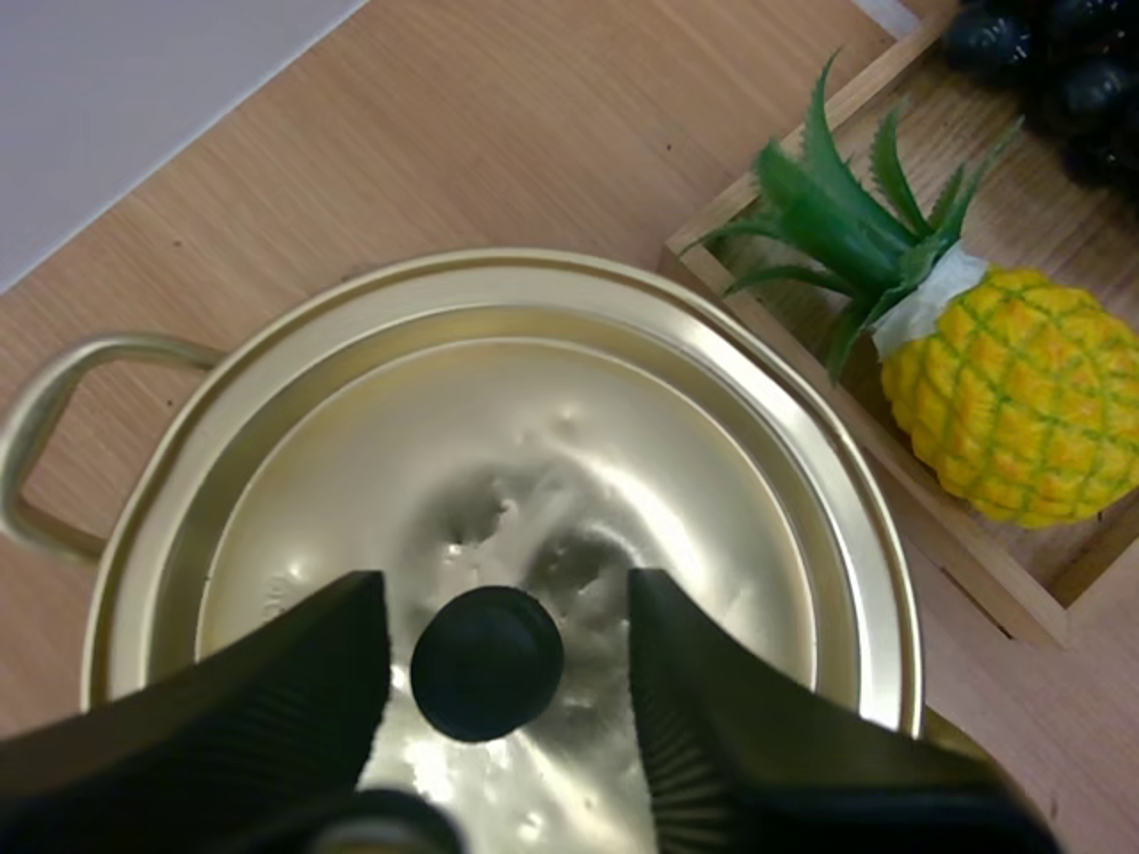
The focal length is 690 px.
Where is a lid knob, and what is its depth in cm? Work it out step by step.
Location: (488, 662)
Opposite edges: (429, 723), (544, 608)
Apparent size = √((544 − 429)² + (723 − 608)²) = 163 px
True size ≈ 2.7 cm
Distance from the camera = focal length × true size ÷ apparent size = 690 × 2.7 ÷ 163 = 11.4 cm
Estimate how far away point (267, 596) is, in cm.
14.7
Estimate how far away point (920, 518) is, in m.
0.199
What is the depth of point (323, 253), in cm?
23.4
